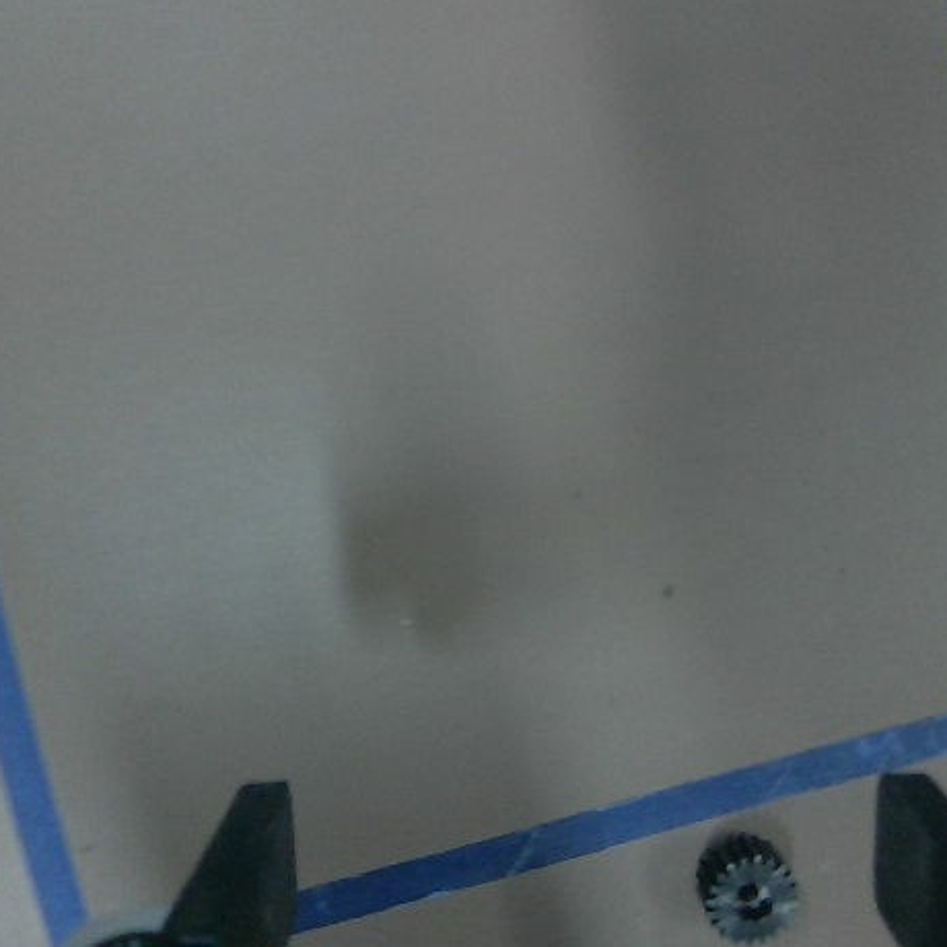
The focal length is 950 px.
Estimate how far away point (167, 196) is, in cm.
20.8
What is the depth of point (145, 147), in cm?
20.6
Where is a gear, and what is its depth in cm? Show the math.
Location: (748, 884)
Edge pixels: (704, 909), (787, 868)
Size in the image = √((787 - 704)² + (909 - 868)²) = 93 px
Real size ≈ 2.2 cm
Depth = focal length × real size / size in the image = 950 × 2.2 / 93 = 22.5 cm
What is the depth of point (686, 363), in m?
0.217
